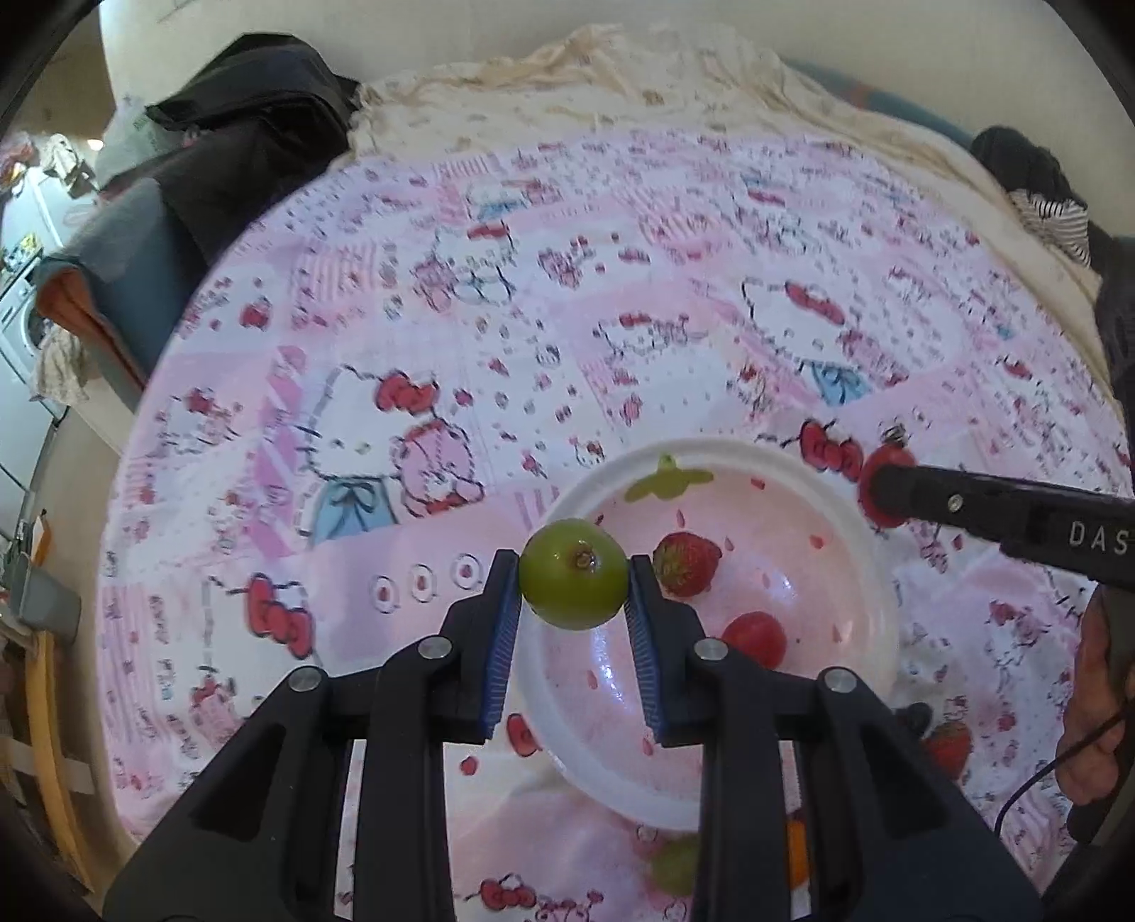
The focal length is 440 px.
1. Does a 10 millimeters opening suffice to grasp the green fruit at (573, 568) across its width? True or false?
false
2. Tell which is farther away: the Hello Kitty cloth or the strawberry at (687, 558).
Hello Kitty cloth
